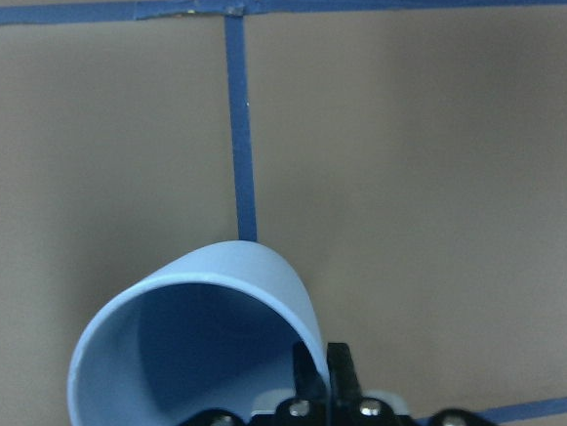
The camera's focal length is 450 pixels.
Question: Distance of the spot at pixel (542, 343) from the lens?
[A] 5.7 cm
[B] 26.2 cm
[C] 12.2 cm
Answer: B

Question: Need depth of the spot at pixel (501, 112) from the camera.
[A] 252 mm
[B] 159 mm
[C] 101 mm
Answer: A

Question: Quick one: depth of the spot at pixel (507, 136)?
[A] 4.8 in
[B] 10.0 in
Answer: B

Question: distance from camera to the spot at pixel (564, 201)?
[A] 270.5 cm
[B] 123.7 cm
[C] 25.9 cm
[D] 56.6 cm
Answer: C

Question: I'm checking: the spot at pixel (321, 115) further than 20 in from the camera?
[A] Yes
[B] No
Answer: B

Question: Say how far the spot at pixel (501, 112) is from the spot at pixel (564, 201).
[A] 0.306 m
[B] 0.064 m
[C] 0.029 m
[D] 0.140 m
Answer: B

